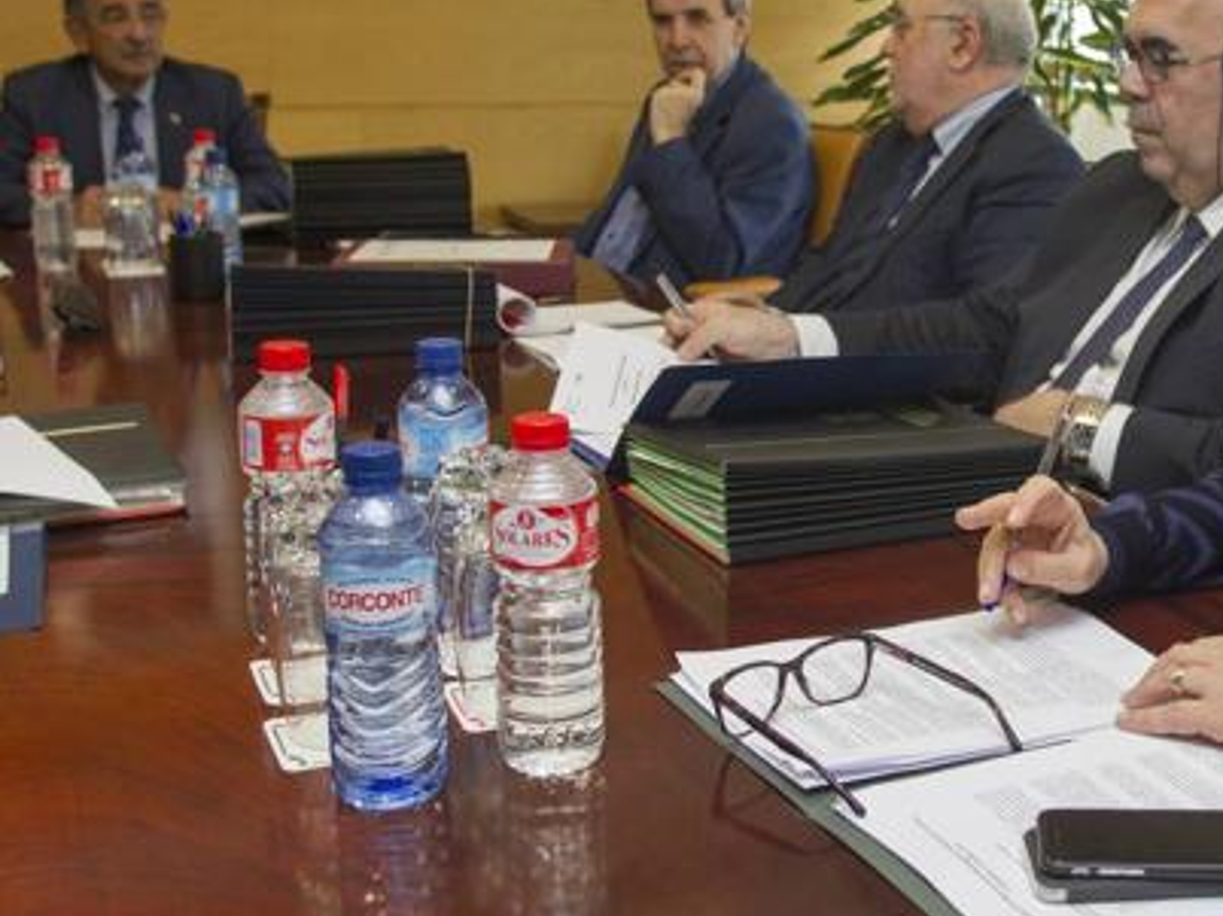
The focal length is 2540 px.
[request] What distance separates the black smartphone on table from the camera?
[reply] 3.9 ft
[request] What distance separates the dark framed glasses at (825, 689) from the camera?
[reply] 4.5 ft
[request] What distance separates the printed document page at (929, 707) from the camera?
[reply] 4.5 ft
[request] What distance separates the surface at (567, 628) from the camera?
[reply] 4.3 ft
